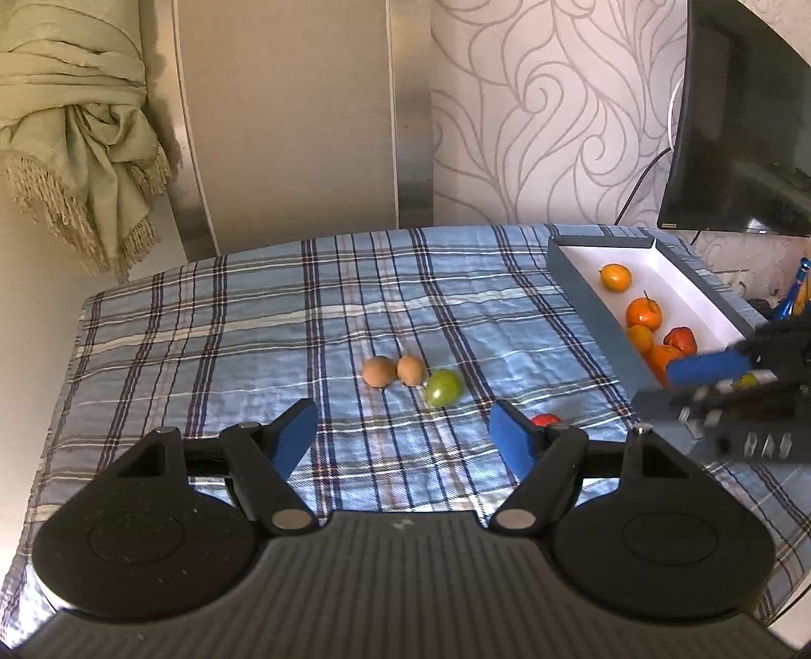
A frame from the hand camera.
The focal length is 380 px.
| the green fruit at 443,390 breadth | 3 cm |
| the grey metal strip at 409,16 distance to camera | 37 cm |
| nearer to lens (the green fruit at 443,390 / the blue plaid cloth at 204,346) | The green fruit |
